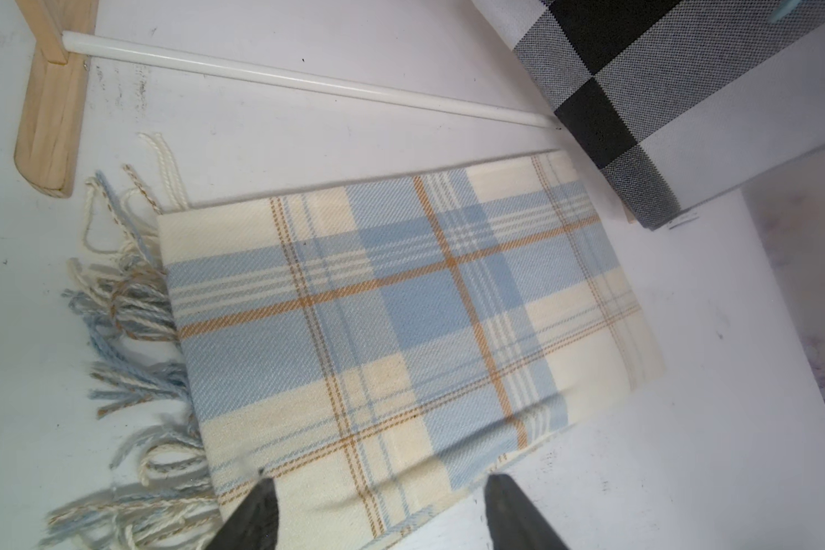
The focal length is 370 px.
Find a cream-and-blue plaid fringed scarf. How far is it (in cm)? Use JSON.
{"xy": [398, 311], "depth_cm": 30.7}
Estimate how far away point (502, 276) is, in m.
0.359
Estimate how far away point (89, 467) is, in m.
0.223
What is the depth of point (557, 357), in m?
0.358
